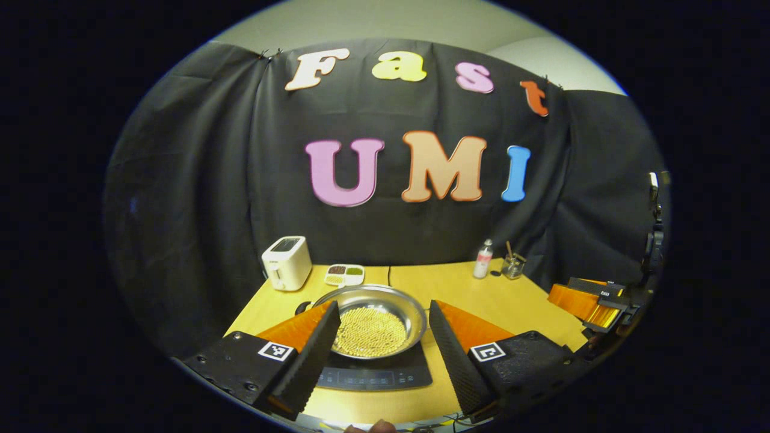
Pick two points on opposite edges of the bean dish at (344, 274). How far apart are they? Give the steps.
True size ≈ 15.7 cm
Opposite edges: (325, 275), (364, 277)
Size in pixels = √((364 − 325)² + (277 − 275)²) = 39 px
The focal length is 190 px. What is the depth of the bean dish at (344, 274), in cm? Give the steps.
Depth = focal length × true size ÷ size in pixels = 190 × 15.7 ÷ 39 = 76.5 cm
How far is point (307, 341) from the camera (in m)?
0.079
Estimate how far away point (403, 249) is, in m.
0.822
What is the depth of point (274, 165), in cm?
66.2
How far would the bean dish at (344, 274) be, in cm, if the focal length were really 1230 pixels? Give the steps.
Depth = focal length × true size ÷ size in pixels = 1230 × 15.7 ÷ 39 = 495.2 cm
